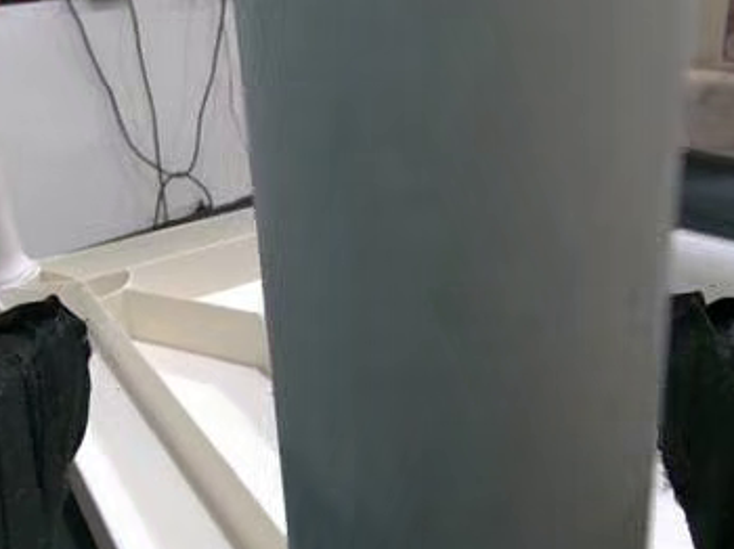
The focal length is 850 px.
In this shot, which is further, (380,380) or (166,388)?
(166,388)

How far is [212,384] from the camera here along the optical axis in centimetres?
40.8

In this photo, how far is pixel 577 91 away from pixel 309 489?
1.69 inches

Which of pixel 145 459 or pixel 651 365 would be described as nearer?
pixel 651 365

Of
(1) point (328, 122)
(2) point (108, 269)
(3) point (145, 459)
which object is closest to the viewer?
(1) point (328, 122)

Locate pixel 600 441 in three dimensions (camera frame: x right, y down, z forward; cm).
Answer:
(1.9, 1.4, 7.4)

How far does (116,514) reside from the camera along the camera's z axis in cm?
30.1

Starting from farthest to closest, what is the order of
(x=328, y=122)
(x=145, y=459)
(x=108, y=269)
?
(x=108, y=269), (x=145, y=459), (x=328, y=122)

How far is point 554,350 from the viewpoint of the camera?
6.9 centimetres

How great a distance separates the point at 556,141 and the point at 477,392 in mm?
21

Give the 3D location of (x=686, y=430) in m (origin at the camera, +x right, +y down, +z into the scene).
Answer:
(0.033, 0.016, 0.093)

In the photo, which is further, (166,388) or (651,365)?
(166,388)

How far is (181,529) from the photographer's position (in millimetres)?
293

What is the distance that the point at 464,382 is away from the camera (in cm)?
6.9

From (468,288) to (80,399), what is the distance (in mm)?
58

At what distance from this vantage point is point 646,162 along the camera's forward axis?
68 mm

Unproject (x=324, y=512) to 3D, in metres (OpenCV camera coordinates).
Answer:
(-0.004, 0.022, 0.079)

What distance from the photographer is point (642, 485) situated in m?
0.080

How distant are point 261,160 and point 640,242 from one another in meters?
0.032

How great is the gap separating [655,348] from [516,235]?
0.020 metres

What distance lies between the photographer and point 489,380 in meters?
0.068

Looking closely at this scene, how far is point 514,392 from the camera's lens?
69 mm

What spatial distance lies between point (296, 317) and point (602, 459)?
2.9 centimetres
